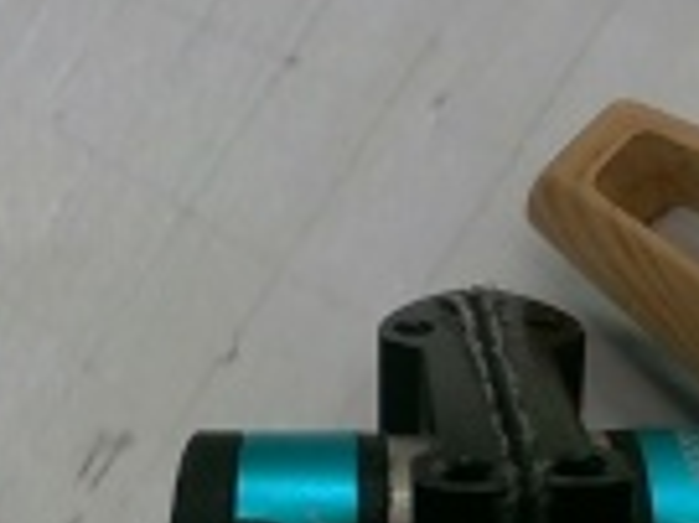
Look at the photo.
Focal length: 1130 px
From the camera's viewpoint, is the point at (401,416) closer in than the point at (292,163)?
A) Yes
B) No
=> A
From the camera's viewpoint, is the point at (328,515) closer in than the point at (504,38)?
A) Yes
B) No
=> A
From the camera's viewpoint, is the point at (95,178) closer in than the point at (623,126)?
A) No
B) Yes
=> A
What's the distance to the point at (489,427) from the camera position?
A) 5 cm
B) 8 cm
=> B
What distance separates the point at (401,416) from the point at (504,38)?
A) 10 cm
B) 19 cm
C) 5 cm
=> C
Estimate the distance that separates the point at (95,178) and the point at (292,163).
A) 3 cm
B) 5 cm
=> A
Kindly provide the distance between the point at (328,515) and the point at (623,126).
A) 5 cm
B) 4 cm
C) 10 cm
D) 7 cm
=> A
